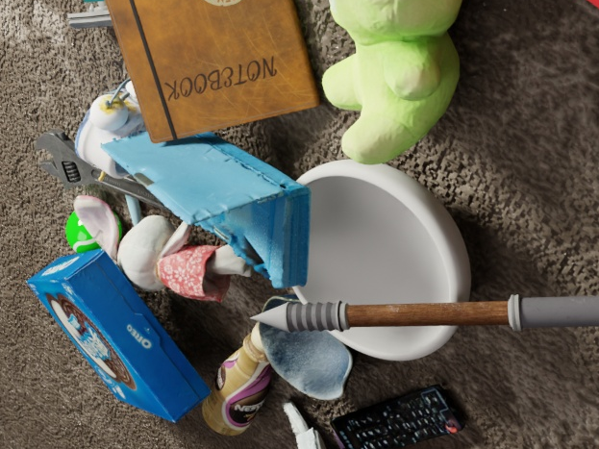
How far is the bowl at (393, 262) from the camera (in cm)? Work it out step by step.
Endpoints: (382, 164), (383, 360)
True size ~ 16.3 cm
Size in the image = sqrt((383 - 382)**2 + (360 - 164)**2) = 196 px
Focal length ~ 880 px
Depth = focal length * true size / size in the image = 880 * 16.3 / 196 = 73.2 cm
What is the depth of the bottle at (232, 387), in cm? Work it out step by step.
Endpoints: (258, 327), (210, 428)
True size ~ 12.0 cm
Size in the image = sqrt((258 - 210)**2 + (428 - 327)**2) = 112 px
Depth = focal length * true size / size in the image = 880 * 12.0 / 112 = 94.3 cm
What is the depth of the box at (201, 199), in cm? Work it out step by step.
Endpoints: (111, 141), (306, 283)
True size ~ 21.3 cm
Size in the image = sqrt((306 - 111)**2 + (283 - 141)**2) = 241 px
Depth = focal length * true size / size in the image = 880 * 21.3 / 241 = 77.8 cm
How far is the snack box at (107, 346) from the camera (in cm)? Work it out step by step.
Endpoints: (59, 257), (181, 418)
True size ~ 23.3 cm
Size in the image = sqrt((181 - 59)**2 + (418 - 257)**2) = 202 px
Depth = focal length * true size / size in the image = 880 * 23.3 / 202 = 101.5 cm
